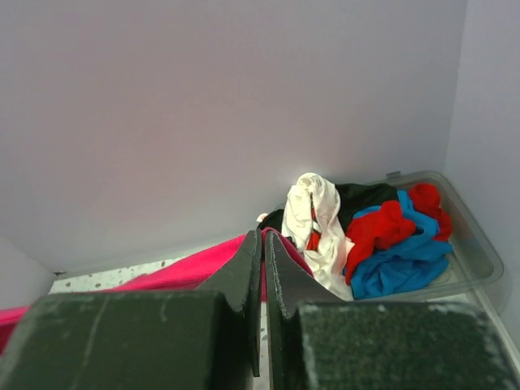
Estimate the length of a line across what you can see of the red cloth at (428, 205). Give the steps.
Real span ≈ 14.7 cm
Edge pixels: (418, 184), (446, 239)
Span in the image = sqrt((446 - 418)^2 + (239 - 184)^2) = 62 px
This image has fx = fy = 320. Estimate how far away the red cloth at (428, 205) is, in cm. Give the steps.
Depth = focal length * real span / span in the image = 320 * 14.7 / 62 = 75.9 cm
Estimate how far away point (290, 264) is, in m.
0.101
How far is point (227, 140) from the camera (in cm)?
70.0
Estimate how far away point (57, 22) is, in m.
0.532
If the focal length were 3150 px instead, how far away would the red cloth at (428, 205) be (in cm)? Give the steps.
Depth = focal length * real span / span in the image = 3150 * 14.7 / 62 = 746.9 cm
